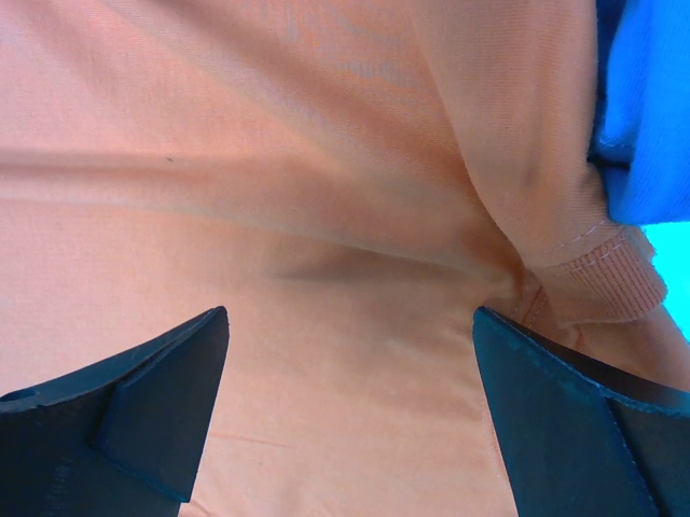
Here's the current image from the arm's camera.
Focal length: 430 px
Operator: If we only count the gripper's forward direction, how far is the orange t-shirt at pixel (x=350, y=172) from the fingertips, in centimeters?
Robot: 3.2 centimeters
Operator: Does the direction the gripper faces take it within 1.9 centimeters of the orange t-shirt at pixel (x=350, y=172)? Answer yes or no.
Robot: No
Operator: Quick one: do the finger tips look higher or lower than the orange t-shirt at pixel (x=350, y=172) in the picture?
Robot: Lower
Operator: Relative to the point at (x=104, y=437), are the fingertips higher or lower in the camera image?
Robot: Higher
